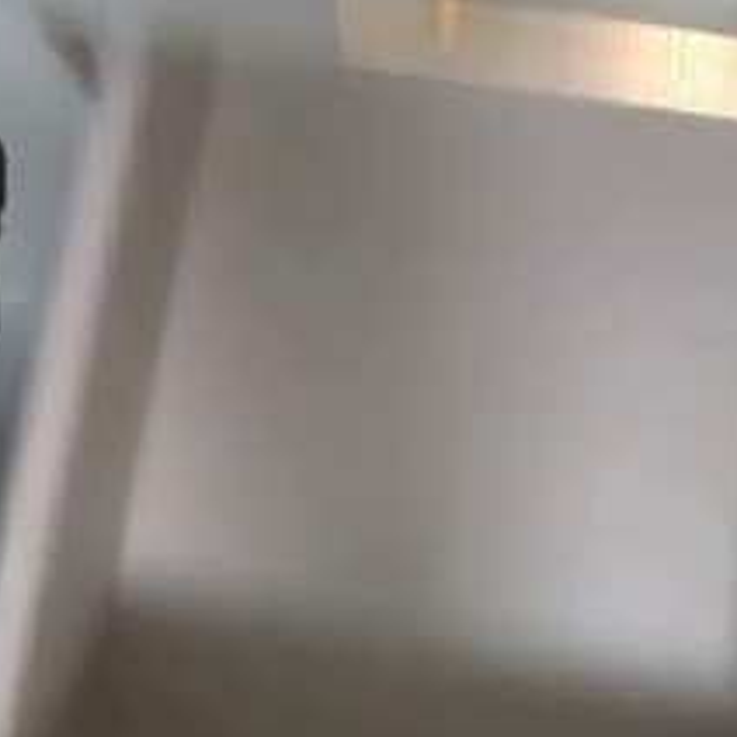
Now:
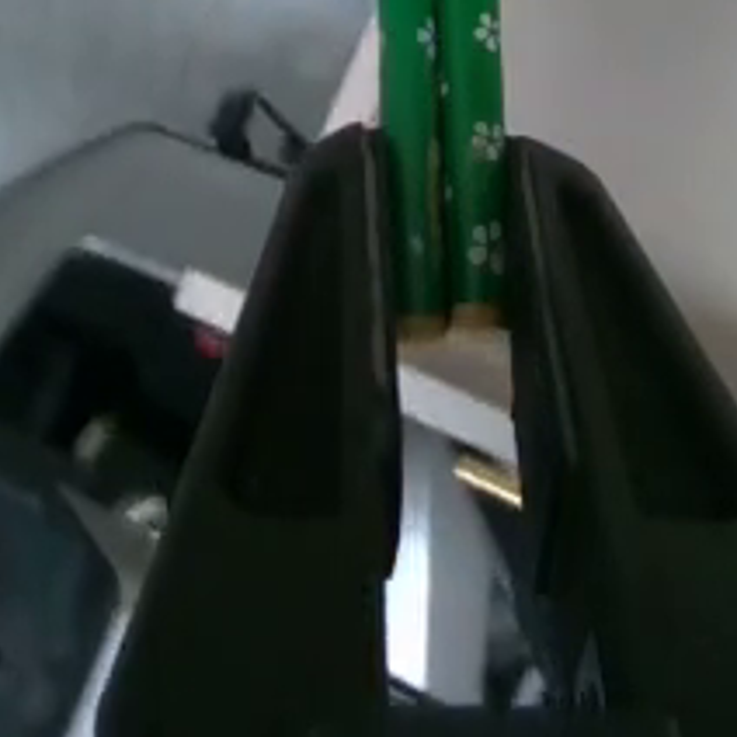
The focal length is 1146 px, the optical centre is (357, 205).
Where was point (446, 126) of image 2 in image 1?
moved
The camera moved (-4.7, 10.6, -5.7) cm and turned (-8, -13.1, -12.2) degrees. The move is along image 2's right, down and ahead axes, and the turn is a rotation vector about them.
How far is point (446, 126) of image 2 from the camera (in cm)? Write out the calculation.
Match in image 1: it moved, so can't triangulate
Estimated depth ≈ 14.8 cm
